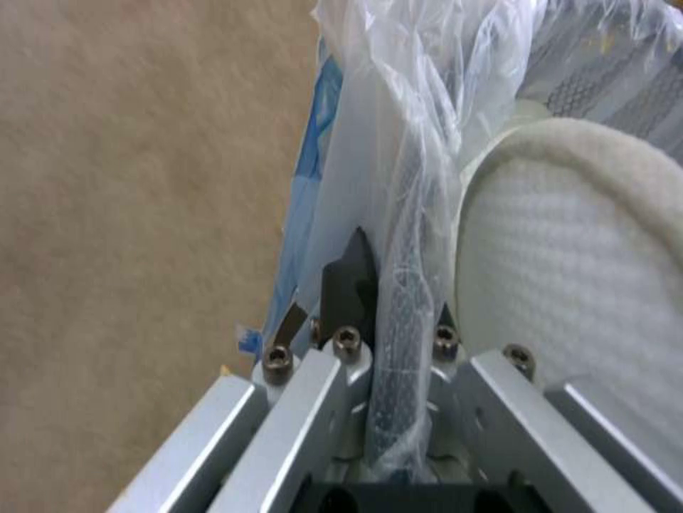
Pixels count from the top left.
The z-distance from the camera to the spot at pixel (176, 105) is 52.8 cm.
The z-distance from the camera to the spot at pixel (637, 38) is 14.5 cm.
The z-distance from the camera to the spot at pixel (23, 204) is 40.2 cm.
The z-distance from the camera to the spot at pixel (176, 490) is 6.1 cm.
The z-distance from the camera to the spot at pixel (212, 310) is 46.2 cm.
The z-distance from the camera to the spot at pixel (146, 153) is 48.6 cm.
